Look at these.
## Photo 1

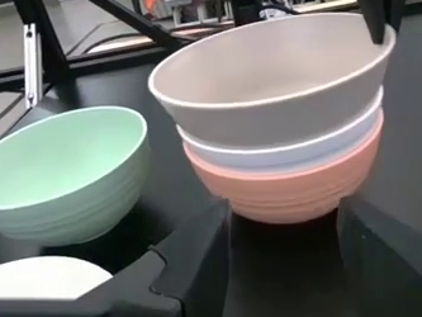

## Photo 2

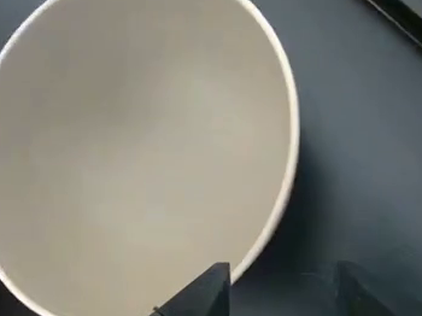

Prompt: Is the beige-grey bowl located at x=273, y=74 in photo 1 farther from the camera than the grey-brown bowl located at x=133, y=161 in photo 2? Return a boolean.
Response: True

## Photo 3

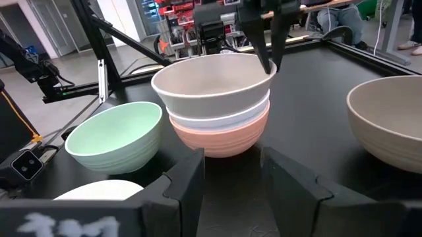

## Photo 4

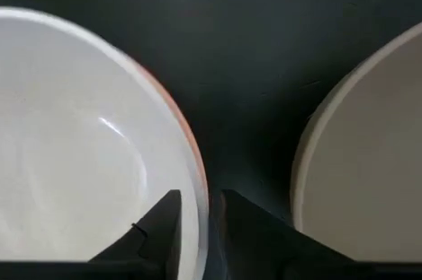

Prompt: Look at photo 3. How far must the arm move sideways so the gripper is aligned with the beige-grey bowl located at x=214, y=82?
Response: Left by 0.004 metres.

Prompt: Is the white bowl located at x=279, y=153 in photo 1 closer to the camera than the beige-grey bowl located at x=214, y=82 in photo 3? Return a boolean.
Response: True

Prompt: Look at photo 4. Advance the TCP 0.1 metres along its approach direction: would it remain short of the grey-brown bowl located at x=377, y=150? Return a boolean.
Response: False

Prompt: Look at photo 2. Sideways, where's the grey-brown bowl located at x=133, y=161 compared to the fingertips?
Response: Left by 0.073 metres.

